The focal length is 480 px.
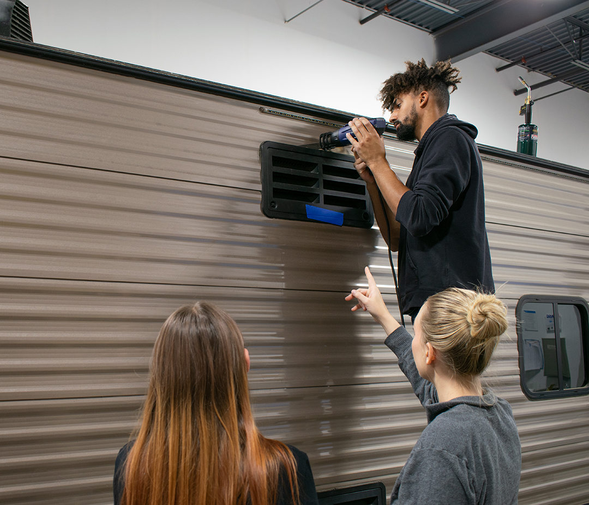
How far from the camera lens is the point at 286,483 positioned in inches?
46.9

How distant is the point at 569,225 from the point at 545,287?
513 mm

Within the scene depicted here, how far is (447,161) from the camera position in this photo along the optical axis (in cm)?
180

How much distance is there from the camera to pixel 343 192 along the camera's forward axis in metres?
2.31

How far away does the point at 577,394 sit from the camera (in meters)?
3.09

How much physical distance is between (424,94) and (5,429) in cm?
211

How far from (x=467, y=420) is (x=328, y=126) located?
1522 millimetres

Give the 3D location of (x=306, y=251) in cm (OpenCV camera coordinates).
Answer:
(6, 0, 216)

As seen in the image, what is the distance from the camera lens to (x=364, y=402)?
7.25ft

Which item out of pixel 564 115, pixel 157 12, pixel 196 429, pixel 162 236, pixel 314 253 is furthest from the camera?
pixel 564 115

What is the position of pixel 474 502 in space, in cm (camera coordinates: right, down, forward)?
(46, 64, 122)

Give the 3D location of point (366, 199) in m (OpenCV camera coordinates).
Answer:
(0.36, -0.26, 2.37)

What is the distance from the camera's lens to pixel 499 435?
4.40ft

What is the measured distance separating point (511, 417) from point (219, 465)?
34.1 inches

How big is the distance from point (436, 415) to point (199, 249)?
1062 mm

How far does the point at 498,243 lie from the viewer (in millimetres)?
2822

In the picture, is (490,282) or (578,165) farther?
(578,165)

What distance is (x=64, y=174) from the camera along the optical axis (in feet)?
5.61

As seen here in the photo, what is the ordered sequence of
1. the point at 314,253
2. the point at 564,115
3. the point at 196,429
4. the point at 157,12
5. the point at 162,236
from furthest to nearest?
the point at 564,115 > the point at 157,12 > the point at 314,253 > the point at 162,236 > the point at 196,429

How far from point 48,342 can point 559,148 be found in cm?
681

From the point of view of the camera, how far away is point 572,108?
674 cm

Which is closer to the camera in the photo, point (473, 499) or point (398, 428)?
point (473, 499)
